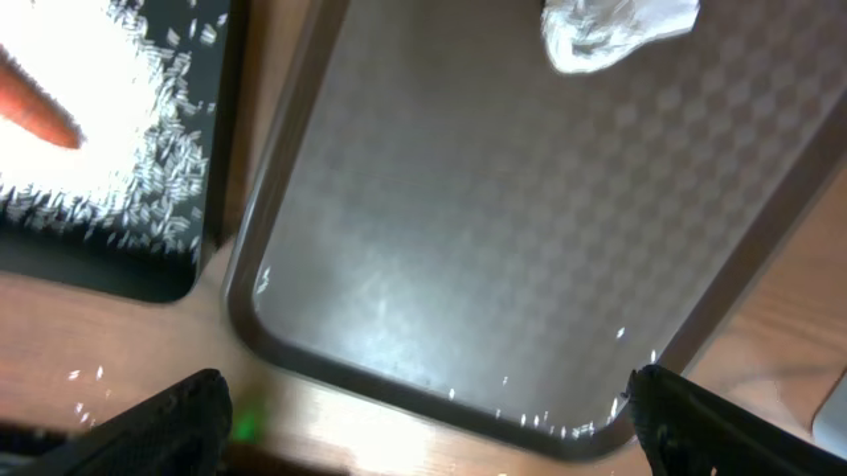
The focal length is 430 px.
<question>What three-part shift, in the hand's frame, reaches the carrot at 28,107? Measure in millimetres. Format: JSON Use signs: + is right and down and forward.</question>
<answer>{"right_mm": -207, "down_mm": -36, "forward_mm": 158}</answer>
